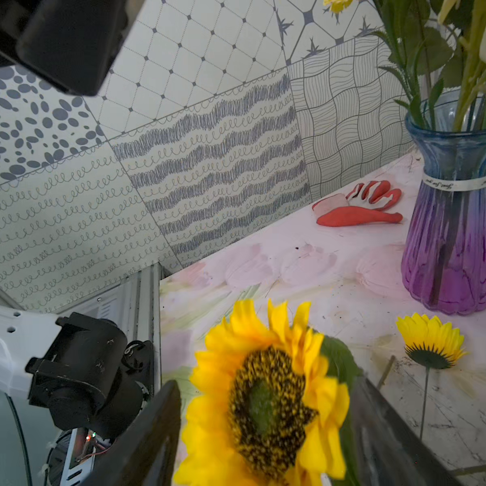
Q: If the robot must leave behind whichever item appears nearer the top of the photo, which of the sunflower stem at <426, 367> or the vase at <453, 255> does it take?
A: the vase B: the sunflower stem
A: B
Q: If y coordinates were measured upward from the bottom edge of the photo, which of the vase at <453, 255> or the small sunflower at <434, 341> would have the larger y?
A: the small sunflower B: the vase
A: B
Q: If the image gets a direction arrow showing which way the sunflower stem at <426, 367> must move to reach the gripper, does it point left or right?
A: right B: left
A: B
